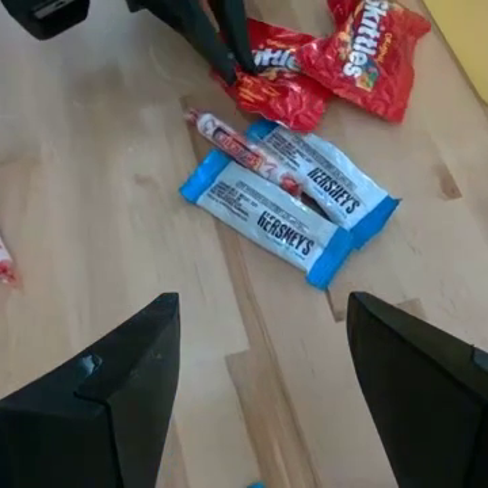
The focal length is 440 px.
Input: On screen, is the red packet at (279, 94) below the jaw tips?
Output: No.
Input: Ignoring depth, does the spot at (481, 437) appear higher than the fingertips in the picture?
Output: No.
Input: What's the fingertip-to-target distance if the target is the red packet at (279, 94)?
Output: My estimate: 0.167 m.
